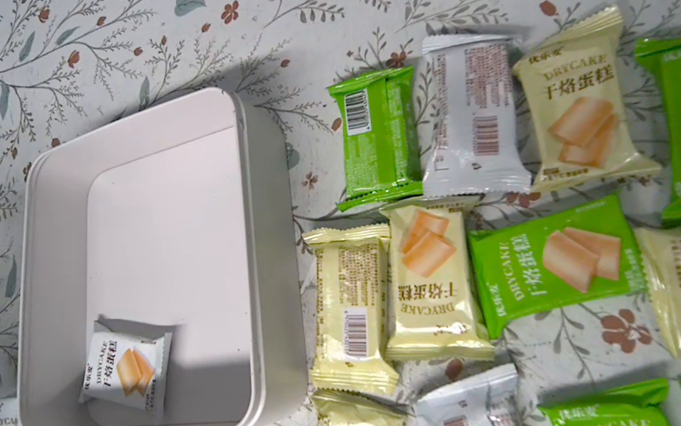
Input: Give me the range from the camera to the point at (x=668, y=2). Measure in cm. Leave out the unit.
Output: 26.8
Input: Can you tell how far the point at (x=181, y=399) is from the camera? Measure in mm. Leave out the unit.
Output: 326
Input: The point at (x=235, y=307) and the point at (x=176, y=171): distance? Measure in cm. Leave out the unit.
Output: 11.1
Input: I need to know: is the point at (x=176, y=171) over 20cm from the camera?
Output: Yes.
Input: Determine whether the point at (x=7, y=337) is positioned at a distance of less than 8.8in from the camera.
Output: No.
